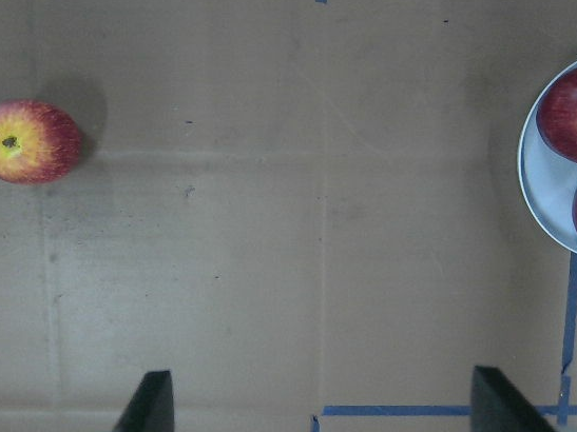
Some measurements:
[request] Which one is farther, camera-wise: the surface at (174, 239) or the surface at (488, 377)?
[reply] surface at (174, 239)
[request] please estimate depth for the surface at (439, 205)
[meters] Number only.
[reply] 0.438
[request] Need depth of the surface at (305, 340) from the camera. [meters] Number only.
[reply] 0.454
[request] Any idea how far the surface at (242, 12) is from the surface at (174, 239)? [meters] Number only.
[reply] 0.206
